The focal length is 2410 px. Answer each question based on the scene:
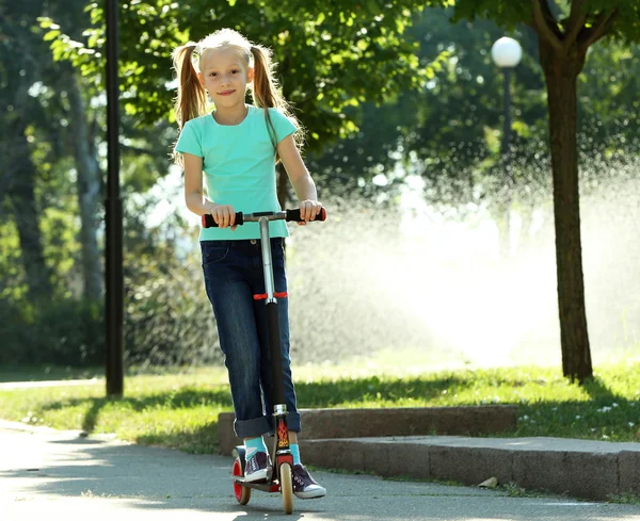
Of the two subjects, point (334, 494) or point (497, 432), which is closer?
point (334, 494)

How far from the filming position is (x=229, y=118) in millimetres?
10027

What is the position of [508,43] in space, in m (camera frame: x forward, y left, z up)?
(42.28, -3.30, 3.82)

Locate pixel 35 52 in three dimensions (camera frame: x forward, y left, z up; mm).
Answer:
(63586, 7503, 5490)

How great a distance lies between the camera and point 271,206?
32.4 feet

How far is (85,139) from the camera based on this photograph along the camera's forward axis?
6414 centimetres

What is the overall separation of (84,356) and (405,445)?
37659 millimetres

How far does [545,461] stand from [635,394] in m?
7.26

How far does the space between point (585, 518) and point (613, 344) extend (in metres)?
21.0

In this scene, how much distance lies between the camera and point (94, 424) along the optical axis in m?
20.6

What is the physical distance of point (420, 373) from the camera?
25.1m

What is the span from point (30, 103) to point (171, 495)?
53.9m

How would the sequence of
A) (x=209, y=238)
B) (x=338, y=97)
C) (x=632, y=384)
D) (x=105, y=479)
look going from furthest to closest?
(x=338, y=97), (x=632, y=384), (x=105, y=479), (x=209, y=238)

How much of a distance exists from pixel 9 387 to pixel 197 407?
11.8m

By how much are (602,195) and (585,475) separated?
70.0 ft

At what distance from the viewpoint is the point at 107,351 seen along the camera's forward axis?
24978 millimetres

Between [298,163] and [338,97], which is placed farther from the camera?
[338,97]

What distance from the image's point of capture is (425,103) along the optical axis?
7477 cm

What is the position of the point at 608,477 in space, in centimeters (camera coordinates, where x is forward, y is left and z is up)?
(1066, -128, -96)

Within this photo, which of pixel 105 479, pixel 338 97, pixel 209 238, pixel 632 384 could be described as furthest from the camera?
pixel 338 97

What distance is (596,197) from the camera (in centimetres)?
3207

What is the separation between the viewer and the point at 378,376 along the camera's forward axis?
2410cm

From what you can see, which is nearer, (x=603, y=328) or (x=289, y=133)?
(x=289, y=133)
